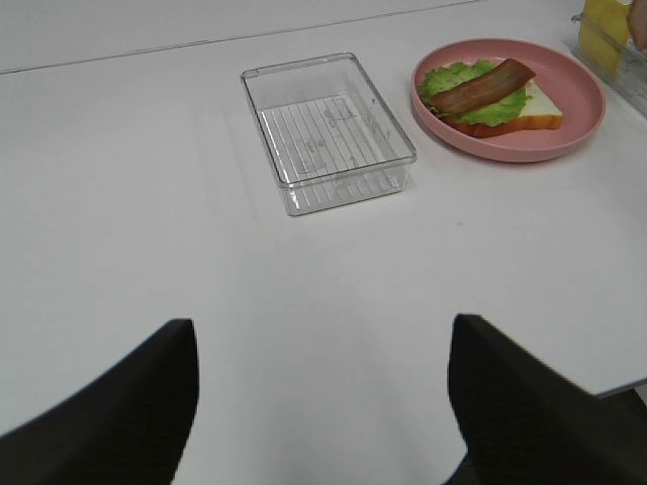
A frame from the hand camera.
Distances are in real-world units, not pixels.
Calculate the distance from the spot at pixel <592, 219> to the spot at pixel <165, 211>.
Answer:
approximately 41 centimetres
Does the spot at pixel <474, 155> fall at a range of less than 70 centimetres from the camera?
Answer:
yes
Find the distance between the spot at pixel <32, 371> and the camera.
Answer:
approximately 38 centimetres
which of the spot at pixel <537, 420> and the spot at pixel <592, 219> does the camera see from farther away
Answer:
the spot at pixel <592, 219>
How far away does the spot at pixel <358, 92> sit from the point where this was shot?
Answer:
approximately 57 centimetres
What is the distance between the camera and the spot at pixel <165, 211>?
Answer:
approximately 48 centimetres
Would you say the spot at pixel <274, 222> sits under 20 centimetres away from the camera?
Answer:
no
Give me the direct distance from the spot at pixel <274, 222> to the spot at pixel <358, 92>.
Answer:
approximately 20 centimetres
